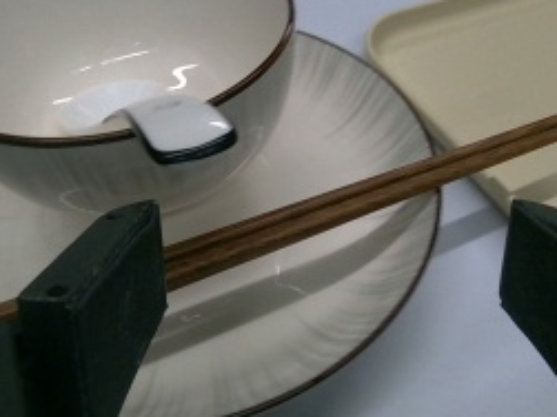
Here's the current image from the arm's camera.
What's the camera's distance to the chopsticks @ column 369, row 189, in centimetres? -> approx. 14.6 centimeters
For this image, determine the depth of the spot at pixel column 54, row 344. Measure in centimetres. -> approx. 6.4 centimeters
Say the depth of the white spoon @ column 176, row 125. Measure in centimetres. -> approx. 9.6 centimeters
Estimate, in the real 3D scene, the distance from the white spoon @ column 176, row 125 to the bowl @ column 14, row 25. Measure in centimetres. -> approx. 11.5 centimeters
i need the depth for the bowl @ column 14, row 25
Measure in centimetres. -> approx. 17.0 centimeters
